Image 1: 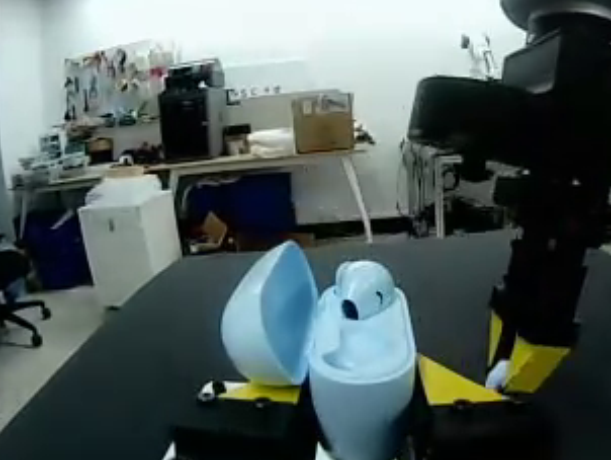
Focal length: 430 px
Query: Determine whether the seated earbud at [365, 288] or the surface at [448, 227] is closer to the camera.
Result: The seated earbud at [365, 288], I think.
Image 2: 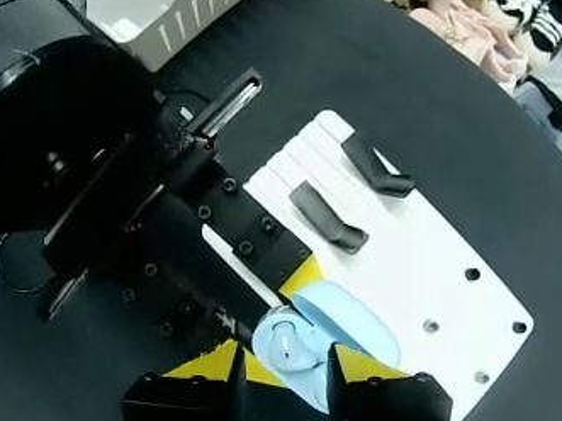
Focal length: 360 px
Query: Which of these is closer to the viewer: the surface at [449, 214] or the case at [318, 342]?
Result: The case at [318, 342] is closer to the camera.
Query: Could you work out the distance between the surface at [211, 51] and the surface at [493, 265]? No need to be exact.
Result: Around 0.4 m, point to point.
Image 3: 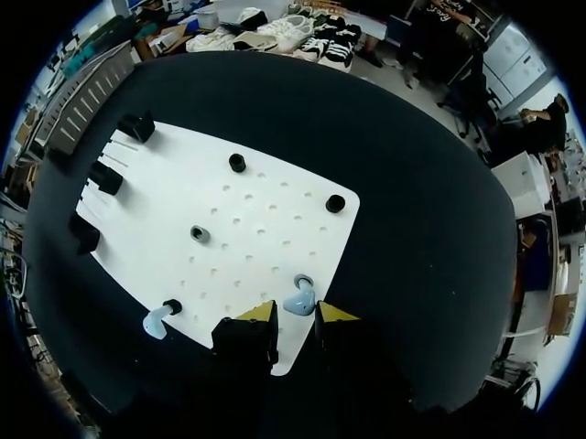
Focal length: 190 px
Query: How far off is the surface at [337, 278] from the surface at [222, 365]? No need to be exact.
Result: ~0.1 m
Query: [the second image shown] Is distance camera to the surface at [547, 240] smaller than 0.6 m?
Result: yes
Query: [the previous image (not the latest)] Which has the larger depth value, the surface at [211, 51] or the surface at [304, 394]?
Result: The more distant is the surface at [211, 51].
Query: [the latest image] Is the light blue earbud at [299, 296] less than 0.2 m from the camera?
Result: yes
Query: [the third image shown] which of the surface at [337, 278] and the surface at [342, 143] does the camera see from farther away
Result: It's the surface at [342, 143].
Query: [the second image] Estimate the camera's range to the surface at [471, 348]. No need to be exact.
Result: I'd estimate 0.3 m.
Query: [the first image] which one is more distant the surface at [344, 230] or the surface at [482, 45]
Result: The surface at [344, 230].
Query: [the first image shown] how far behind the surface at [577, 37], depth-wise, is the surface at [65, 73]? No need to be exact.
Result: That's about 3.1 m.
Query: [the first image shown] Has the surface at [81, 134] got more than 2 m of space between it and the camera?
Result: yes
